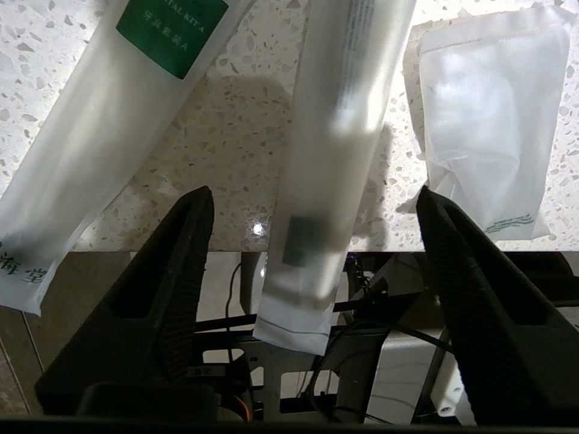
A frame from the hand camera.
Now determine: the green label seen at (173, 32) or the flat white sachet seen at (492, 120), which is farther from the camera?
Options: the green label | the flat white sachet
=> the flat white sachet
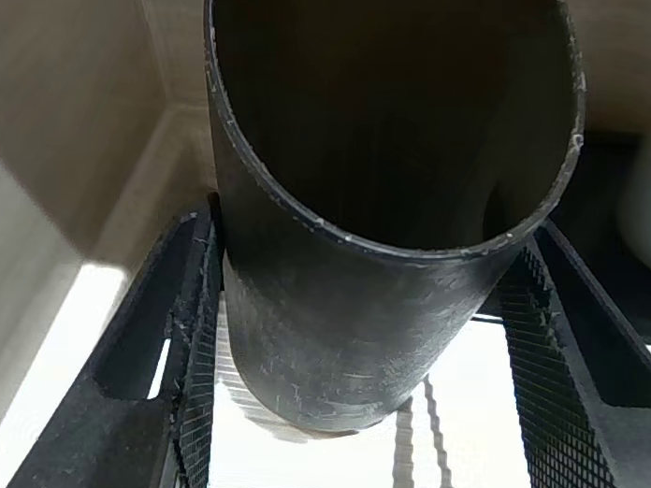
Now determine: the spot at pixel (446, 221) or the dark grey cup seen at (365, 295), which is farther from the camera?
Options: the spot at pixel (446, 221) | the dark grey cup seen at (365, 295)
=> the spot at pixel (446, 221)
